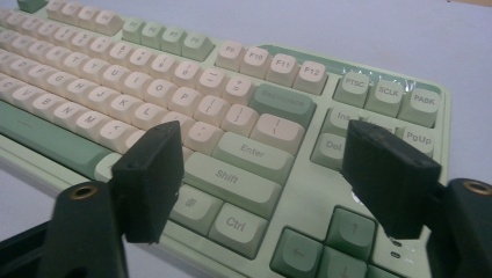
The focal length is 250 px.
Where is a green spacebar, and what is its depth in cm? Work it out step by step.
Location: (50, 140)
Edge pixels: (42, 154), (56, 126)
Span in the image = sqrt((56 - 42)^2 + (154 - 126)^2) = 31 px
Actual span ≈ 1.8 cm
Distance from the camera = focal length * actual span / span in the image = 250 * 1.8 / 31 = 14.5 cm
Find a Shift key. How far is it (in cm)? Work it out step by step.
Location: (245, 189)
Edge pixels: (223, 199), (237, 167)
Span in the image = sqrt((237 - 223)^2 + (199 - 167)^2) = 35 px
Actual span ≈ 1.7 cm
Distance from the camera = focal length * actual span / span in the image = 250 * 1.7 / 35 = 12.1 cm
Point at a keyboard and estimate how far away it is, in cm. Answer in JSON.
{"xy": [109, 73], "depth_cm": 17.0}
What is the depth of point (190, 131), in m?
0.140
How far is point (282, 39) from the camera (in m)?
0.244
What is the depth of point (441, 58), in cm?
22.1
